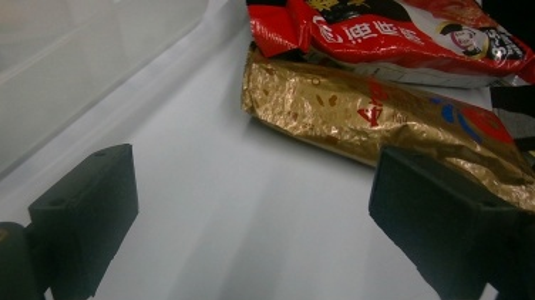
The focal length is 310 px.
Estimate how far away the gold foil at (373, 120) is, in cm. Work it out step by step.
Real size ≈ 16.8 cm
Edges: (244, 82), (528, 166)
Apparent size = sqrt((528 - 244)^2 + (166 - 82)^2) = 296 px
Distance from the camera = focal length * real size / apparent size = 310 * 16.8 / 296 = 17.6 cm
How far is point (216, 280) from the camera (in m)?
0.138
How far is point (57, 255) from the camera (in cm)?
7.0
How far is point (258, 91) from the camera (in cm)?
18.1
